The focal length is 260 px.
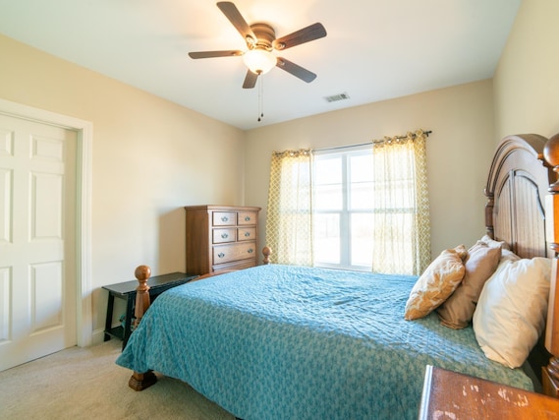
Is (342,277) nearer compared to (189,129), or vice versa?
(342,277)

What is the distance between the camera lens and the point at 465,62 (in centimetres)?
249

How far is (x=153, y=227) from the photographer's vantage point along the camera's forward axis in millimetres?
3171

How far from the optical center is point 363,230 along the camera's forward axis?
3546mm

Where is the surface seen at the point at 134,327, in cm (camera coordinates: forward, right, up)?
(197, -110, -88)

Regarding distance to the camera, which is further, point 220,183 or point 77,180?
point 220,183

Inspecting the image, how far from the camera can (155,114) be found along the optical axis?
3202 mm

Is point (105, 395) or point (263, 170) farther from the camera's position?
point (263, 170)

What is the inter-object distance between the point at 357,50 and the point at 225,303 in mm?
2355

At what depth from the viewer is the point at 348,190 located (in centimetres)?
369

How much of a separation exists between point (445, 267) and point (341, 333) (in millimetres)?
651

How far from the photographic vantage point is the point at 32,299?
91.8 inches

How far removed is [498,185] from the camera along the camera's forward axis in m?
1.95

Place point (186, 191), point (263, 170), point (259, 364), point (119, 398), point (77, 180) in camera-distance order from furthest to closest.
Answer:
1. point (263, 170)
2. point (186, 191)
3. point (77, 180)
4. point (119, 398)
5. point (259, 364)

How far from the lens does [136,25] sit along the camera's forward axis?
2.01 metres

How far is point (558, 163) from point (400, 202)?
8.07 ft

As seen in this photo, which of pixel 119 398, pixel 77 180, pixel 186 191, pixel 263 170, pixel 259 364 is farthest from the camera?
pixel 263 170

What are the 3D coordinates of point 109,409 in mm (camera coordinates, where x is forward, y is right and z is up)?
(1699, -1108, -1301)

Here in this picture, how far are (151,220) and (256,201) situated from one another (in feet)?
5.69

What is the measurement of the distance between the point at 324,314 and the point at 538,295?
2.86 feet

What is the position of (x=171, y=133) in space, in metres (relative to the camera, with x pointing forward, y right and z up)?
(3.39, -1.41, 1.00)

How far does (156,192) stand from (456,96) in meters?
3.69

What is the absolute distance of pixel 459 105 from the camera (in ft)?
9.59
